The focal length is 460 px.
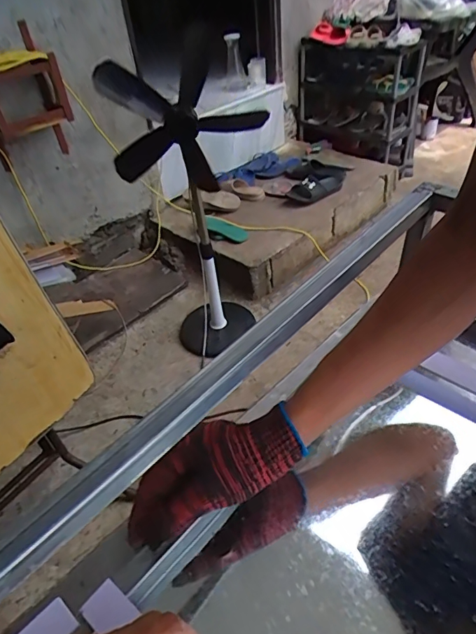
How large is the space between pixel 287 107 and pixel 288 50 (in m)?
0.251

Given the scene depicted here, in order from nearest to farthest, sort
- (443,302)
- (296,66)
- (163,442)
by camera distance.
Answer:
(163,442) → (443,302) → (296,66)

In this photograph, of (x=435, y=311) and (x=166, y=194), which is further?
(x=166, y=194)

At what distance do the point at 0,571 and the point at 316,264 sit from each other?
1.806m

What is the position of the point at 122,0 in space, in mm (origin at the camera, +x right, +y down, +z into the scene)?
(-383, -1046, 1507)

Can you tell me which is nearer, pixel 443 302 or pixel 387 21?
pixel 443 302

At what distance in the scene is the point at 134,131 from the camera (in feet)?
6.814

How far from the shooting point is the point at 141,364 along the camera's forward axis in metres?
1.581

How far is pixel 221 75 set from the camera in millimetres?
2002

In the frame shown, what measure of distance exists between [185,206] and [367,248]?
5.823 feet

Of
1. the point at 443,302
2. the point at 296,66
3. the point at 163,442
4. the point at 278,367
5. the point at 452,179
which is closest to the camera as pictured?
the point at 163,442

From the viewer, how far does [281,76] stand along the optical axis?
7.079 ft

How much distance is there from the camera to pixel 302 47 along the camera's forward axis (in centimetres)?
213.6

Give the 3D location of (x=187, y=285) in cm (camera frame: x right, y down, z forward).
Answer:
(-20.7, -12.7, 185.9)

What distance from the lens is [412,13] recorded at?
184.4 centimetres

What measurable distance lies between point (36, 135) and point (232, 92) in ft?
3.227

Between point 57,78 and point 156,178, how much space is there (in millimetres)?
499

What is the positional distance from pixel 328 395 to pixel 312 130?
7.545ft

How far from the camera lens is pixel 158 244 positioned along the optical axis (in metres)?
1.995

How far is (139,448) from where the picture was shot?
0.904 feet

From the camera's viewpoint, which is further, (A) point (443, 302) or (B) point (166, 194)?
(B) point (166, 194)

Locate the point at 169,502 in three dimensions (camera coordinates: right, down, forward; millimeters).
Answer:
(-52, 140, 345)

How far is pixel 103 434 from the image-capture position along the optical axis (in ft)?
4.469
